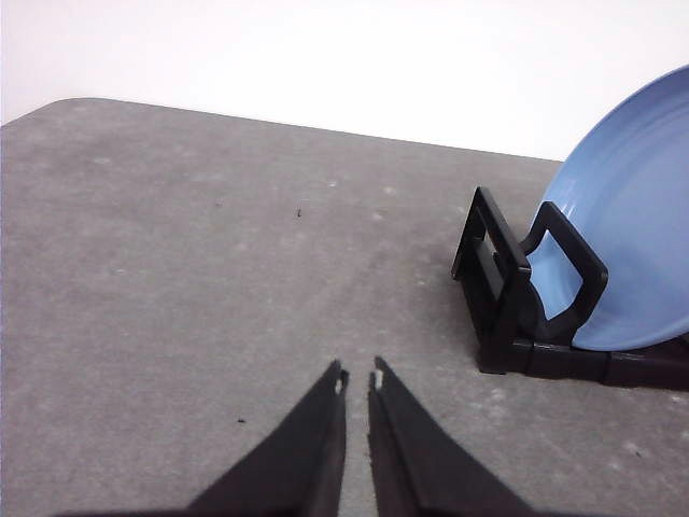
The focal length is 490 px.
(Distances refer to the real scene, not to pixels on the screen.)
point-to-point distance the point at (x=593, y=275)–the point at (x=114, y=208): 15.0 inches
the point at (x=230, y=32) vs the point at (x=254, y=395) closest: the point at (x=254, y=395)
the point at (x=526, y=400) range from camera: 11.8 inches
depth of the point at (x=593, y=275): 11.6 inches
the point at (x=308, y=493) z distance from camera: 2.8 inches
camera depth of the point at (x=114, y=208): 16.9 inches
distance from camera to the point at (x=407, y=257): 16.8 inches
